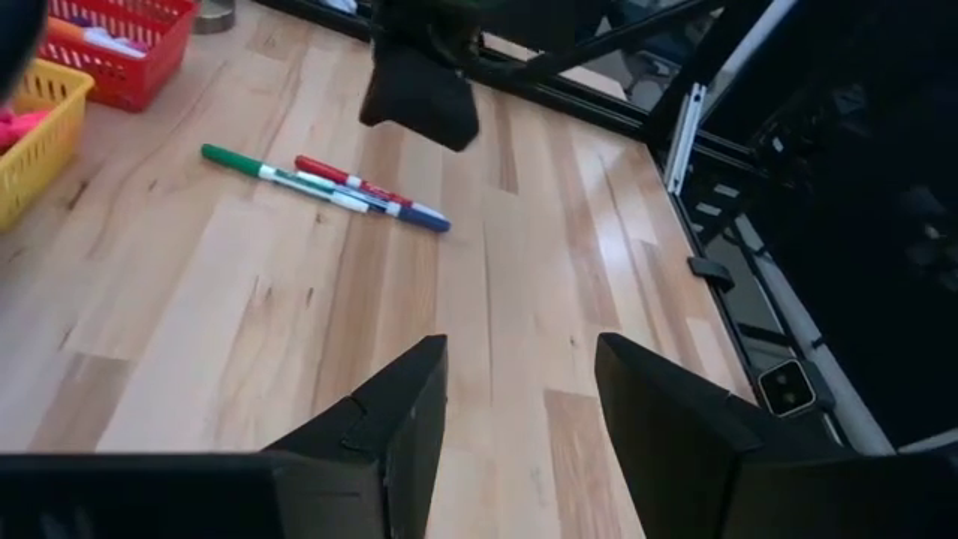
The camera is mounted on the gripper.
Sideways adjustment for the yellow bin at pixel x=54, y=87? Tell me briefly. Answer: 29.4 cm to the left or so.
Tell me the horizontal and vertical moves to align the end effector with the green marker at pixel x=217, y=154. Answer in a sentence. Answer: Move 22.2 cm to the left and 1.4 cm up to align with the green marker at pixel x=217, y=154.
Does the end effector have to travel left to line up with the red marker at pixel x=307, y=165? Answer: yes
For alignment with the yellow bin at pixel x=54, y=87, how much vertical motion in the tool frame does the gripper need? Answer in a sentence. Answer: Move 6.3 cm up.
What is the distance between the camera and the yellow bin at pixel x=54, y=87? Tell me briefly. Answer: Depth: 31.8 cm.
